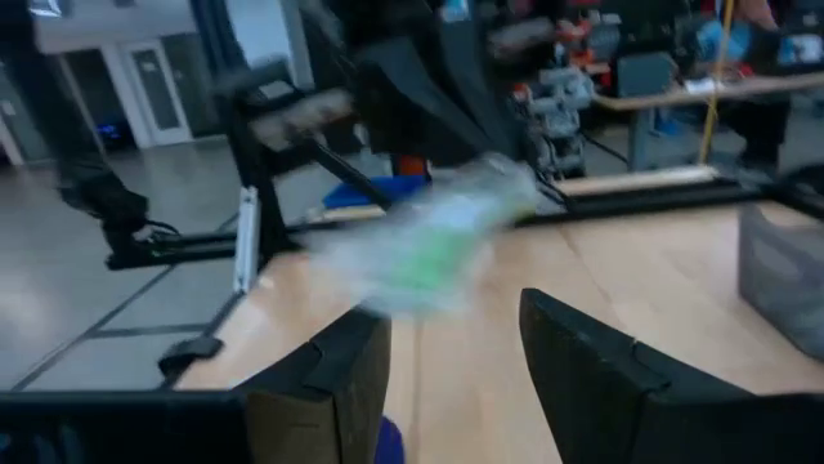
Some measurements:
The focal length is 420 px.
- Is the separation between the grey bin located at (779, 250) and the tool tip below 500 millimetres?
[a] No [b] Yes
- b
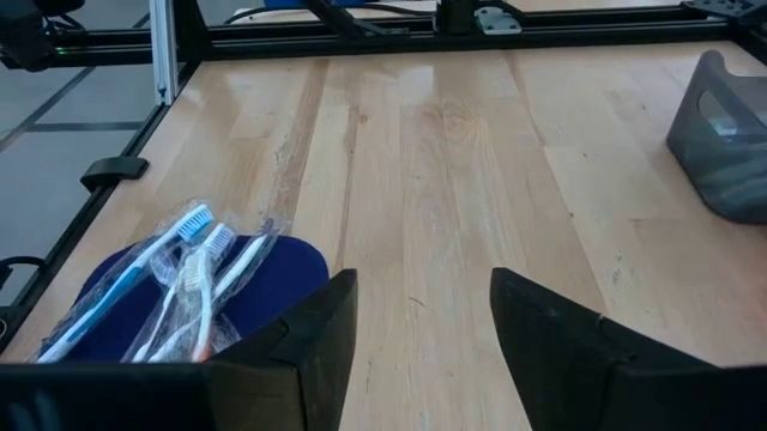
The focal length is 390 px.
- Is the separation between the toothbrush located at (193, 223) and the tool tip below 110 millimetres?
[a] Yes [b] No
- b
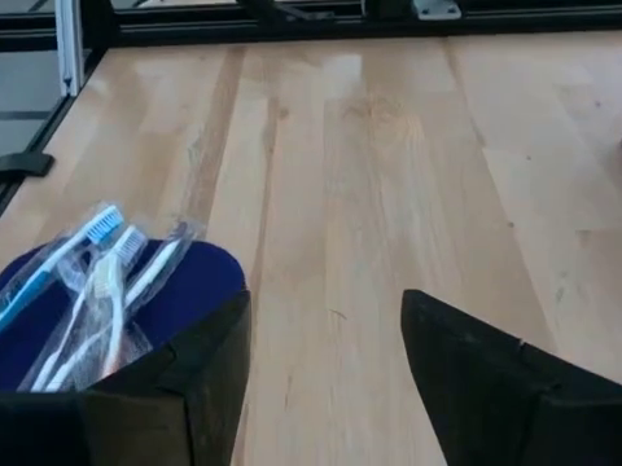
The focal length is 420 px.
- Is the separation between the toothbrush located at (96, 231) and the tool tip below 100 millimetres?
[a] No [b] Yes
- a
